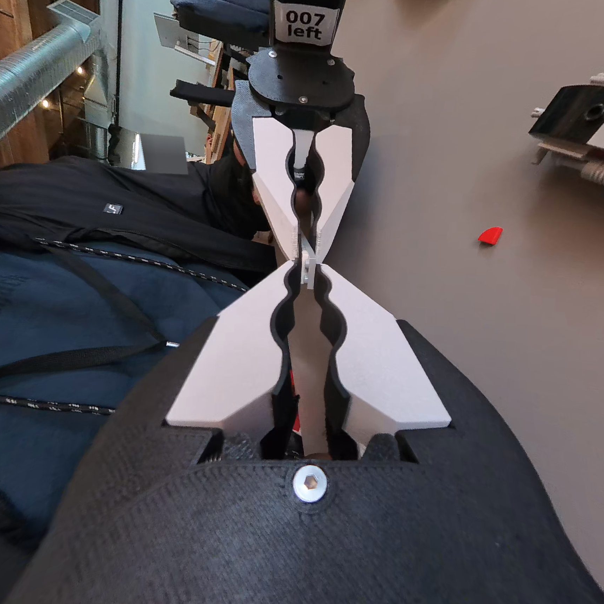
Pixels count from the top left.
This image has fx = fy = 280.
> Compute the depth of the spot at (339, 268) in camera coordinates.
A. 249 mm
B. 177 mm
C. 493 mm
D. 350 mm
A
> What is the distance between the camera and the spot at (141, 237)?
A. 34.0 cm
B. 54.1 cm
A
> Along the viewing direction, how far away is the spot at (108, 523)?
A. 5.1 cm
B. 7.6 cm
A
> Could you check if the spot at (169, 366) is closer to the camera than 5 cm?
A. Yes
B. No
B
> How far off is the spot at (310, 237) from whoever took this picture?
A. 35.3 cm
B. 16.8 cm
B
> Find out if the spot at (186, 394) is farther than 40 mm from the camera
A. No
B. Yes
B
